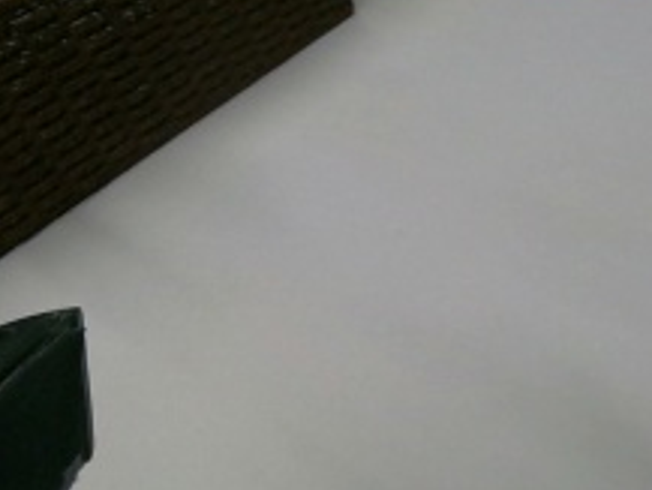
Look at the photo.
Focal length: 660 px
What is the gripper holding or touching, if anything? The gripper doesn't appear to be holding or touching anything in view.
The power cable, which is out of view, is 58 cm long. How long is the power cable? The power cable is 58 cm long.
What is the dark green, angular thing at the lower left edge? Probably a gripper finger
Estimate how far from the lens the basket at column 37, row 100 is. 38.8cm.
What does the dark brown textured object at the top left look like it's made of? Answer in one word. Wicker
